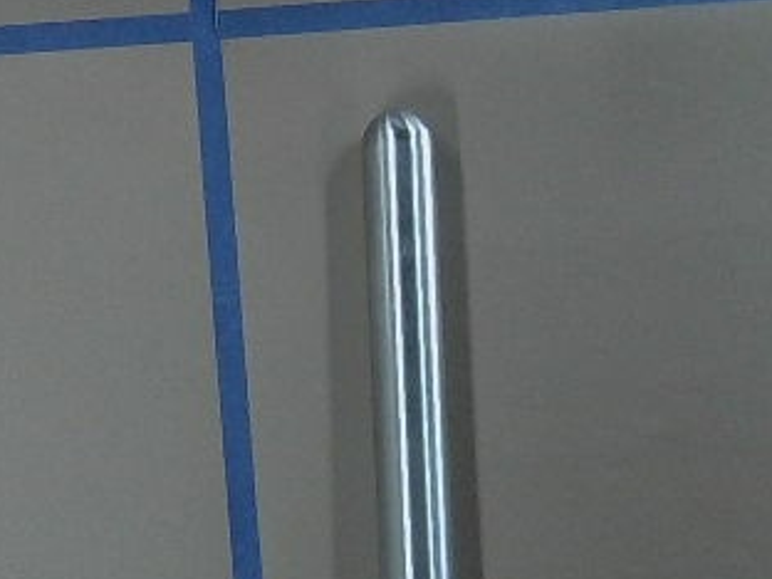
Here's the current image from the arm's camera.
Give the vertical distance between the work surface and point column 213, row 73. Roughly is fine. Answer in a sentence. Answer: Measured up from the work surface, point column 213, row 73 is at 0.00 m.
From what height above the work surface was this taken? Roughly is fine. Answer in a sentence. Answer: The camera is 0.39 m above the work surface.
